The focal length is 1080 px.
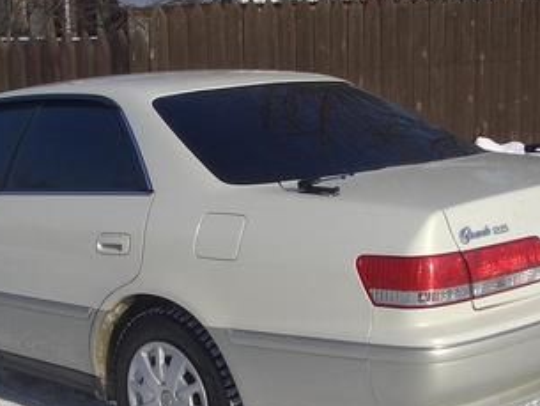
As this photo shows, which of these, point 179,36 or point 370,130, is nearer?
point 370,130

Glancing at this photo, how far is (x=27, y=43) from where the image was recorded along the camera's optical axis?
1084 centimetres

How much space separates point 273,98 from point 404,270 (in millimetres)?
1465

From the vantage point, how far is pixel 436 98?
39.6ft

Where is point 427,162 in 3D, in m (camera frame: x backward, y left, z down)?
(-4.38, -0.63, -0.16)

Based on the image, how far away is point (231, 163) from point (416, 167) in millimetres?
727

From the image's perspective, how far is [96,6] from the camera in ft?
54.9

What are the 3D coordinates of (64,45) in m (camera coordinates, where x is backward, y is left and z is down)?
(-10.57, 2.02, -1.55)

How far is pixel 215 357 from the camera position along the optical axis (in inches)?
153

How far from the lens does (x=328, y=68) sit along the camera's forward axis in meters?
11.5

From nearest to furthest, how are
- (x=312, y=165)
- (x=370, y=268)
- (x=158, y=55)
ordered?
(x=370, y=268) → (x=312, y=165) → (x=158, y=55)

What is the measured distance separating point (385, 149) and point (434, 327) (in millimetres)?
1184

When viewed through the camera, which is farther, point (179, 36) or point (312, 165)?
point (179, 36)

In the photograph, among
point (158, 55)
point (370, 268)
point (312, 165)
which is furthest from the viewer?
point (158, 55)

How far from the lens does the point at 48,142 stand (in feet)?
15.8

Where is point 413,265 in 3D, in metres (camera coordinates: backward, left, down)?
(-3.42, -0.45, 0.20)

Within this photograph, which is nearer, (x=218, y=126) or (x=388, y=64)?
(x=218, y=126)

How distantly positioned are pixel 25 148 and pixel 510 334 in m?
2.43

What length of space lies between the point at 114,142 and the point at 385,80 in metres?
7.65

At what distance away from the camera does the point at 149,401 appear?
165 inches

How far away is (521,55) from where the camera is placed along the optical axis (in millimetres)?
12550

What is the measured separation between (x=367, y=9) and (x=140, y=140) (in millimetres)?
7685

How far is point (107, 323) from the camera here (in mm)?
4296
